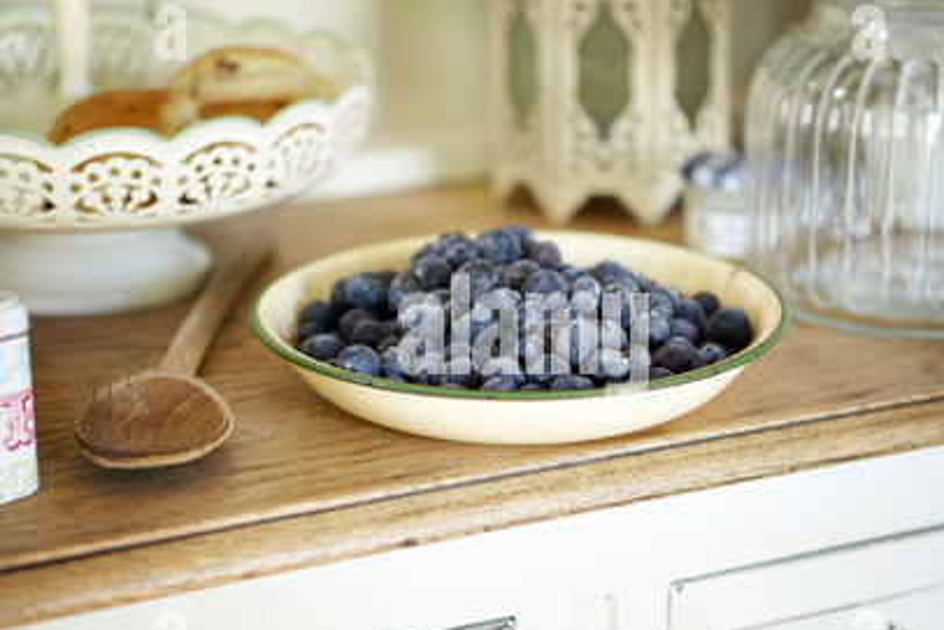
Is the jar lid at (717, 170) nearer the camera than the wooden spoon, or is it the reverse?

wooden spoon

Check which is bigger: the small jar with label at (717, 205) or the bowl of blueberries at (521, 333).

bowl of blueberries

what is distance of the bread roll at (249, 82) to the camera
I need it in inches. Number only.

38.6

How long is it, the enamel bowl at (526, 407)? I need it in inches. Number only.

7.7

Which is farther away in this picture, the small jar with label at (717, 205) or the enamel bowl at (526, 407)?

small jar with label

